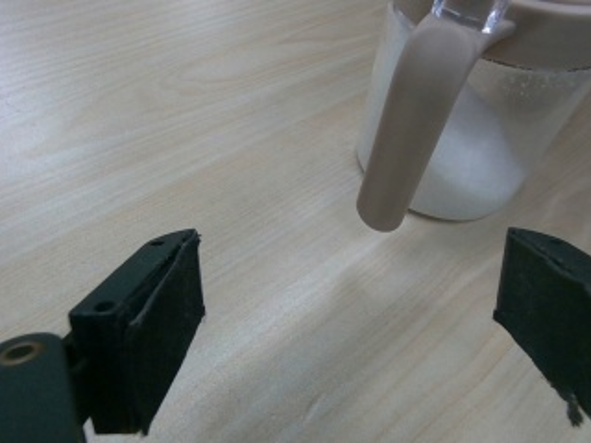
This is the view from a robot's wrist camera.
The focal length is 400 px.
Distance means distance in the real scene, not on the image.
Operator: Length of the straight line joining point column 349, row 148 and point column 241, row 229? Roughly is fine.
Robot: 7 cm
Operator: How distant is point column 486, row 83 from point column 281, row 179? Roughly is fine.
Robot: 10 cm
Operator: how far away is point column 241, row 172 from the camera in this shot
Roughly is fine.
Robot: 19 cm
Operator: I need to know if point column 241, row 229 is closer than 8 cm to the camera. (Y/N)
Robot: N
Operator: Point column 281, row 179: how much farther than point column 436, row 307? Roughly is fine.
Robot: 4 cm
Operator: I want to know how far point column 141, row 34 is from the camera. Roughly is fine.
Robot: 26 cm
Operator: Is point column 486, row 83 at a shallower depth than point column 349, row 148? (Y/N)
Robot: Y
